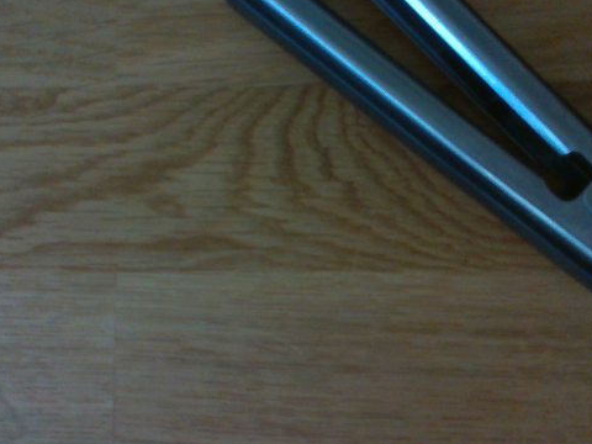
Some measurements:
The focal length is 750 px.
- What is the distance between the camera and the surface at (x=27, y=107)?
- Its depth is about 203 millimeters.
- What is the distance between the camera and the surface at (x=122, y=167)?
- Its depth is about 202 millimeters.
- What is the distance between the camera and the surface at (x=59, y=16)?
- Its depth is about 204 millimeters.
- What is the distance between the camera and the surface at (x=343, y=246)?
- Its depth is about 202 millimeters.
